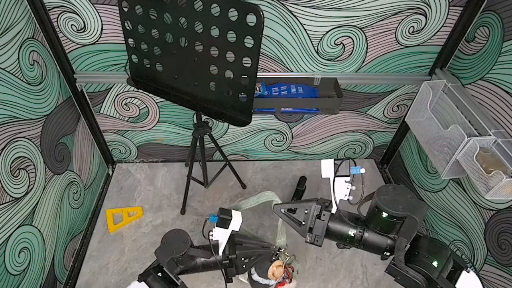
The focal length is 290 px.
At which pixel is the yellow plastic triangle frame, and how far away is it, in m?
(119, 217), 1.037 m
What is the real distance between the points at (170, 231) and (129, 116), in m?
0.71
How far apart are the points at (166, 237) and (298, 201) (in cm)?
25.7
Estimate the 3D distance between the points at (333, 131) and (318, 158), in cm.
14.5
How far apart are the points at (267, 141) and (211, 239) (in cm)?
70.8
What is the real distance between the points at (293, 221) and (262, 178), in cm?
68.1
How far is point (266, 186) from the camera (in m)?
1.15
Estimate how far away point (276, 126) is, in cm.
115.5
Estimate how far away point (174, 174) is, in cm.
120.2
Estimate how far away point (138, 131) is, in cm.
115.9
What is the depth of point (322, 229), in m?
0.47
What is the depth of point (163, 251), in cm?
53.7
